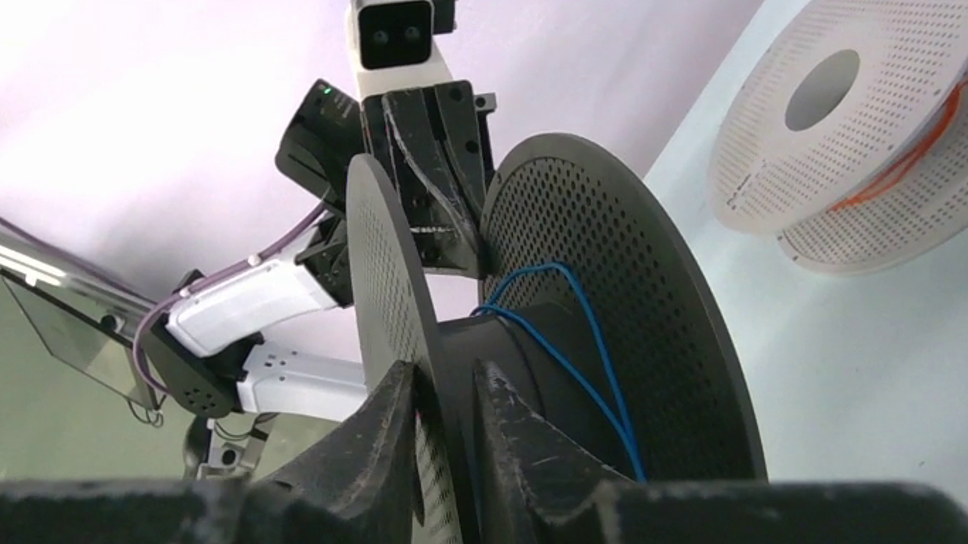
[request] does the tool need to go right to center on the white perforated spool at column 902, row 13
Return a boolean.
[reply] true
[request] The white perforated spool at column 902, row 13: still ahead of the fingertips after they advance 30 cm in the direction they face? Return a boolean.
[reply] false
